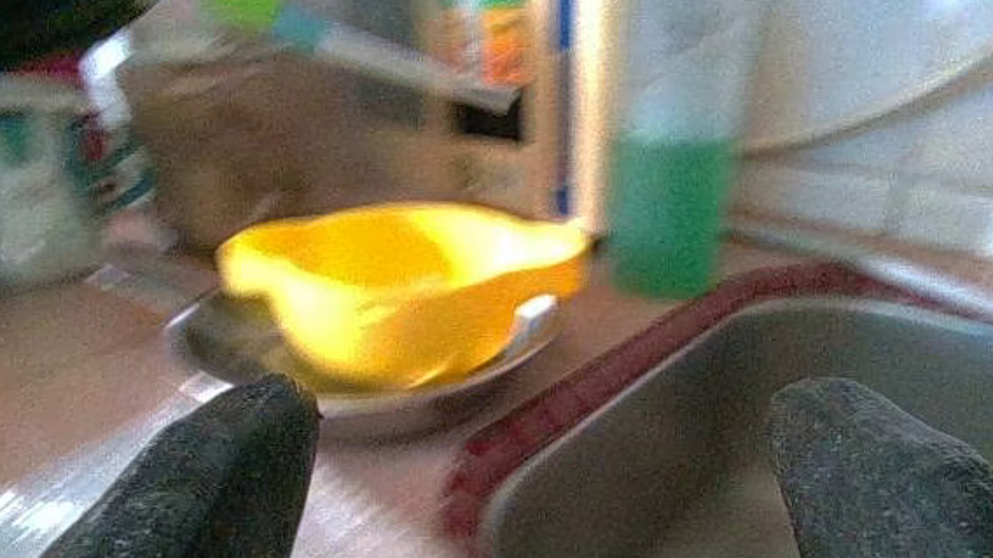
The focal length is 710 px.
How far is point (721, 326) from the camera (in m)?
0.381
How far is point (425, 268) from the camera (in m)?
0.344
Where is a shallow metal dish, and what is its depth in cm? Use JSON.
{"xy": [226, 338], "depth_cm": 29.5}
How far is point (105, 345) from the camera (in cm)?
35.5
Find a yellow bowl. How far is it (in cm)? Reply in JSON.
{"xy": [401, 294], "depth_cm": 26.1}
